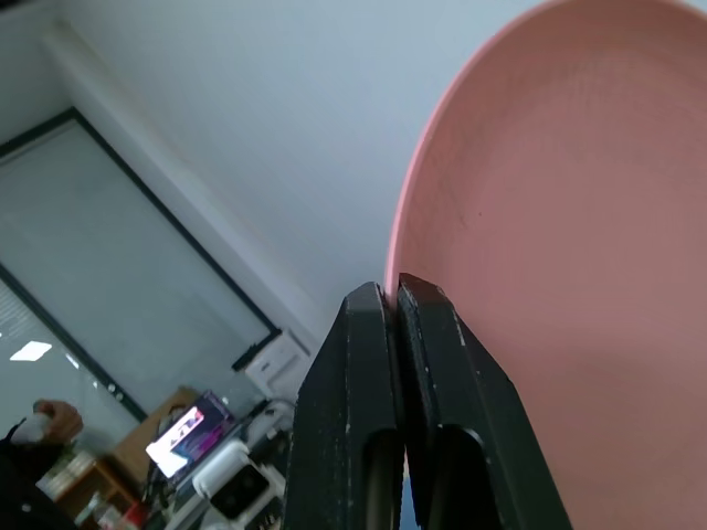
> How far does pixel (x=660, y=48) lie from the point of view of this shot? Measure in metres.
0.137 metres
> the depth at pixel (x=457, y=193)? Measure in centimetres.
11.6 centimetres
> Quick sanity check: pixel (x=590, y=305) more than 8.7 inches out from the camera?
no
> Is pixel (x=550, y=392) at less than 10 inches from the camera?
yes
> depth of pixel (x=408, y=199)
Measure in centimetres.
9.4 centimetres
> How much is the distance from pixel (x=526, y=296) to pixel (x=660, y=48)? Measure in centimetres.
9.3 centimetres
